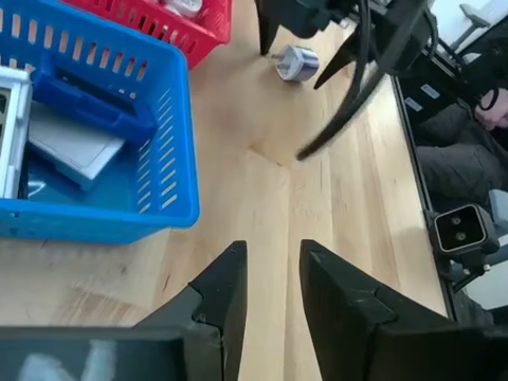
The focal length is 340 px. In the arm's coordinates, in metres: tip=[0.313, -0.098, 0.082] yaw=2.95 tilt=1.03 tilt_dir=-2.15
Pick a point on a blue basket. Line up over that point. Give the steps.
Blue basket: at (158, 169)
Where the gripper would land: (164, 315)
Offset right in the picture ≈ -0.023 m
Offset up in the picture ≈ 0.067 m
Picture right, in the arm's axes = (cos(yaw), sin(yaw)) = (cos(2.95), sin(2.95)) = (-0.982, 0.190)
Picture up, in the arm's axes = (-sin(yaw), cos(yaw)) = (-0.190, -0.982)
Move = offset right · picture right + offset up · picture up = -0.023 · (-0.982, 0.190) + 0.067 · (-0.190, -0.982) = (0.010, -0.070) m
Target = tip + move = (0.313, -0.098) + (0.010, -0.070) = (0.323, -0.168) m
Length of the move = √(0.010² + (-0.070)²) = 0.071 m
Lined up already (within 0.02 m)? 0.071 ≥ 0.02, so no
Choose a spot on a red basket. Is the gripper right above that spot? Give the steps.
Red basket: at (197, 35)
Where the gripper would land: (164, 315)
Offset right in the picture ≈ -0.017 m, ignoring height (the point only appears right of the landing spot because of the viewpoint)
Offset up in the picture ≈ 0.169 m
Picture right, in the arm's axes = (cos(yaw), sin(yaw)) = (cos(2.95), sin(2.95)) = (-0.982, 0.190)
Picture up, in the arm's axes = (-sin(yaw), cos(yaw)) = (-0.190, -0.982)
Move = offset right · picture right + offset up · picture up = -0.017 · (-0.982, 0.190) + 0.169 · (-0.190, -0.982) = (-0.015, -0.169) m
Target = tip + move = (0.313, -0.098) + (-0.015, -0.169) = (0.298, -0.267) m
Length of the move = √((-0.015)² + (-0.169)²) = 0.170 m
Lined up (within 0.02 m)? 0.170 ≥ 0.02, so no
